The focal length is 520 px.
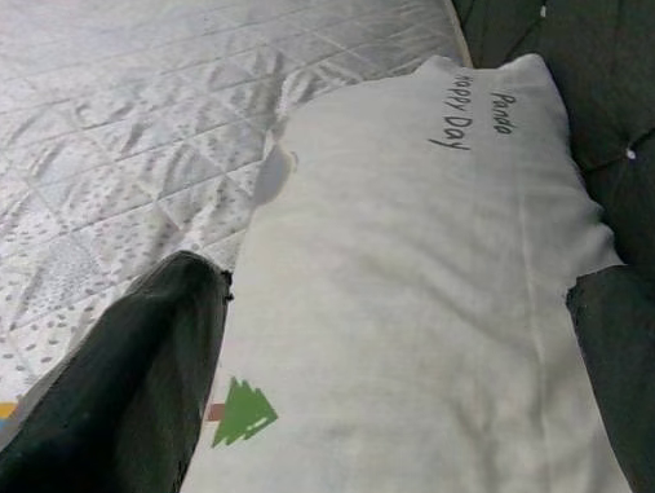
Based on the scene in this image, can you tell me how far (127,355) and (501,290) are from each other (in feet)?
0.884

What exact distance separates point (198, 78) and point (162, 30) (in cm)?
20.1

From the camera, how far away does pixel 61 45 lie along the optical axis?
37.00 inches

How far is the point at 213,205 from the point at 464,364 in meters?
0.441

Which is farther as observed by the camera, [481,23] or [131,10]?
[131,10]

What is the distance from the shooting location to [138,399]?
65mm

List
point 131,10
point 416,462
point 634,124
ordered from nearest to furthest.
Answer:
point 416,462, point 634,124, point 131,10

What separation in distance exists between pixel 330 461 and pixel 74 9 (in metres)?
1.080

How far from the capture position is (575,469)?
237 mm

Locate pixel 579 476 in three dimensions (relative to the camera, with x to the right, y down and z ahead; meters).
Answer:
(0.116, 0.106, 0.234)

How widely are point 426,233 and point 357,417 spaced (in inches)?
5.04

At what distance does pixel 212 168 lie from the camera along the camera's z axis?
0.698 metres

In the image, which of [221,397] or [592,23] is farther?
[592,23]

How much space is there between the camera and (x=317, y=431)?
273 mm

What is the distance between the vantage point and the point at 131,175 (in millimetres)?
681

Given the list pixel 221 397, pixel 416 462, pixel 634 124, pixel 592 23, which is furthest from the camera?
pixel 592 23

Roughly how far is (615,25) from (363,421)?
1.277 ft

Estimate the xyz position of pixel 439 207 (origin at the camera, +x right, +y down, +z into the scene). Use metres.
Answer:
(0.076, -0.026, 0.355)

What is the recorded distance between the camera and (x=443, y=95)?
487 mm

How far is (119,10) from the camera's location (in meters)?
1.055

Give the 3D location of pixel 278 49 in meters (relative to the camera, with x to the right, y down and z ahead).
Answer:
(-0.086, -0.348, 0.957)

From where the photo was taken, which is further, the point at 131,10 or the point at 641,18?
the point at 131,10

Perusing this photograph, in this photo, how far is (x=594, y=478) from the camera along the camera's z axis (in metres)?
0.233
